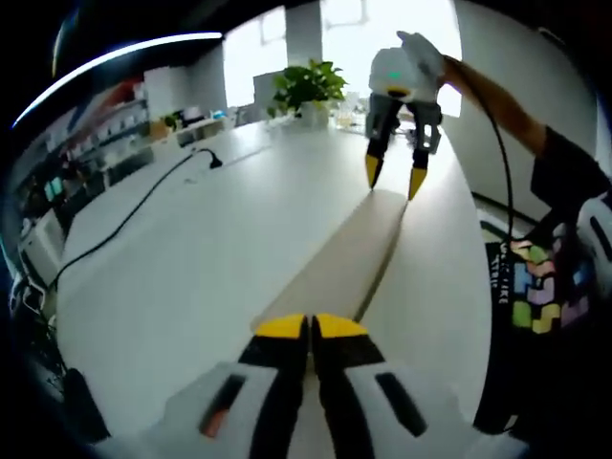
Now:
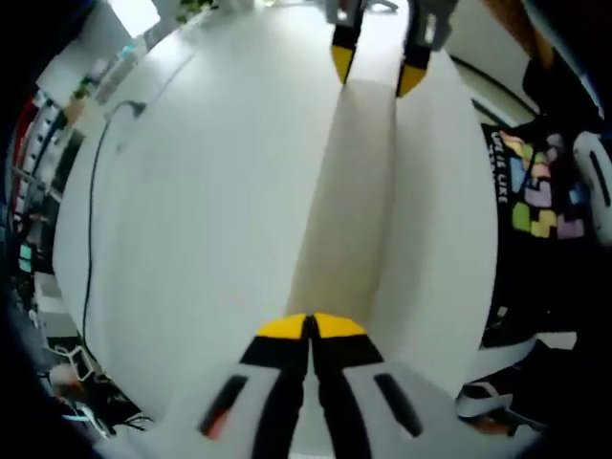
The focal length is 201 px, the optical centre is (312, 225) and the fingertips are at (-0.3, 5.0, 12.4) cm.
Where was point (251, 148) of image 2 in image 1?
[286, 219]
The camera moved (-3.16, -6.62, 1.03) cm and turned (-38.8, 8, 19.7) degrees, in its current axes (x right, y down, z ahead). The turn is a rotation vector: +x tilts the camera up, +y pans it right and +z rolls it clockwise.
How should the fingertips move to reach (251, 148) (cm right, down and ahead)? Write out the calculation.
Match in image 1: (286, 219)
Lens distortion: too large to triangulate
Depth ≈ 18.5 cm
Right of the camera ≈ -6.2 cm
Down from the camera ≈ -7.8 cm
From the fingertips = (right, down, depth) - fingertips = (-6.2, -7.8, 18.5) - (-0.3, 5.0, 12.4) = (-5.9, -12.8, 6.1) cm
Would closing now pinch that exact spot? no
